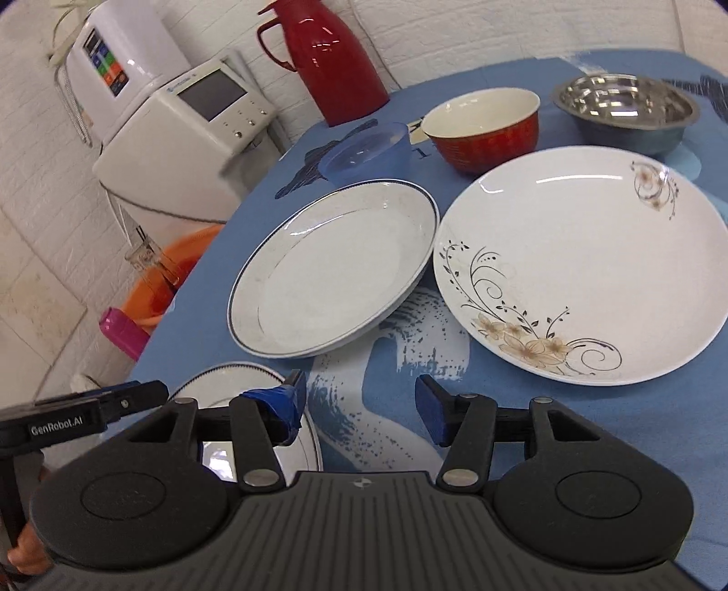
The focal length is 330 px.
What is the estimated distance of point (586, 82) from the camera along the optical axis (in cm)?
23.2

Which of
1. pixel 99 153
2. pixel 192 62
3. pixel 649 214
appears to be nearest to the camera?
pixel 649 214

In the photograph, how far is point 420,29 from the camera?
1.660 feet

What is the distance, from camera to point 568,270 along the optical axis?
17.1 cm

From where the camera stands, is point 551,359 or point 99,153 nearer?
point 551,359

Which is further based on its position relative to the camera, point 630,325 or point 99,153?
point 99,153

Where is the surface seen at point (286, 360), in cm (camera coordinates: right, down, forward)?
(-5.5, 4.6, 23.6)

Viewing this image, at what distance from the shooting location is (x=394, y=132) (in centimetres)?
33.0

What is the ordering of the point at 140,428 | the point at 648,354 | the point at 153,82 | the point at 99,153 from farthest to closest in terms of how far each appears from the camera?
1. the point at 99,153
2. the point at 153,82
3. the point at 648,354
4. the point at 140,428

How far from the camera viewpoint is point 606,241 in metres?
0.168

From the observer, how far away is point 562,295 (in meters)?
0.163

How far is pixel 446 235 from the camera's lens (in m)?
0.199

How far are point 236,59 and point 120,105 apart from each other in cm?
29.0

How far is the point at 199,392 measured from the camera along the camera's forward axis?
0.564 feet

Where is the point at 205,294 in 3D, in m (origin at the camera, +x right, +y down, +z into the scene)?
(-0.184, -0.002, 0.367)

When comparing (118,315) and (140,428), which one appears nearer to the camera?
(140,428)

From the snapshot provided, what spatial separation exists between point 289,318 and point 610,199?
0.248 meters

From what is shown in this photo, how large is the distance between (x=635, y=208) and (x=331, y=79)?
1.828ft

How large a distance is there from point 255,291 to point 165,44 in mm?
676

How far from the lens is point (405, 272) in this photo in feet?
0.730

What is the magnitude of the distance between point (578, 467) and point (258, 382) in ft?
0.491

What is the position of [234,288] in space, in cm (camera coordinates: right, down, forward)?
(-10.9, -0.7, 27.4)

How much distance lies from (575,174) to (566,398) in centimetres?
15.6
